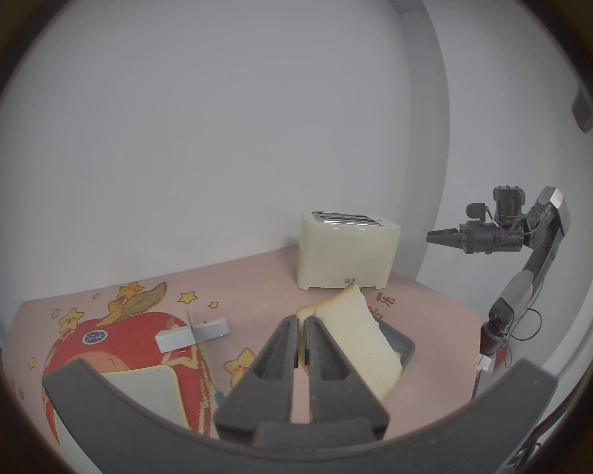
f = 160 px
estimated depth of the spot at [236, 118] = 12.0 inches
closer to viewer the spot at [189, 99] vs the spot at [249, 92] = The spot at [189, 99]
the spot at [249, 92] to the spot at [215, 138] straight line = 5.1 inches
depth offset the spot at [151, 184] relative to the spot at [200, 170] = -2.4 inches
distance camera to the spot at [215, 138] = 11.9 inches
